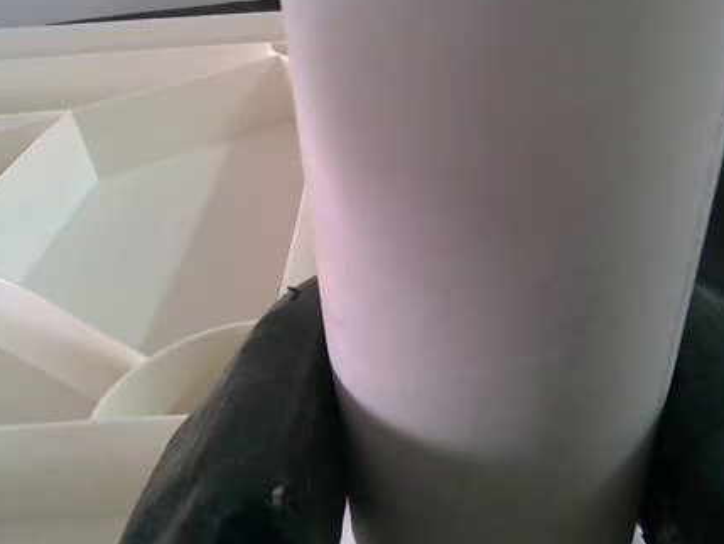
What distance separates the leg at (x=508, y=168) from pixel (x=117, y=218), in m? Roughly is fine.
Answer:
It's about 0.26 m.
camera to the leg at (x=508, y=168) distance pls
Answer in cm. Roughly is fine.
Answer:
The leg at (x=508, y=168) sits about 5 cm away.
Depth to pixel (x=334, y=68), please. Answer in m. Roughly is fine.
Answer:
I'd estimate 0.05 m.
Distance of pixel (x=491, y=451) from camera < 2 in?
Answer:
No.
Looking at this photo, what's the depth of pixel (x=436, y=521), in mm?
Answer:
I'd estimate 69 mm.
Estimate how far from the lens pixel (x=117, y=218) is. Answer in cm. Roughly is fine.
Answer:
That's 28 cm.
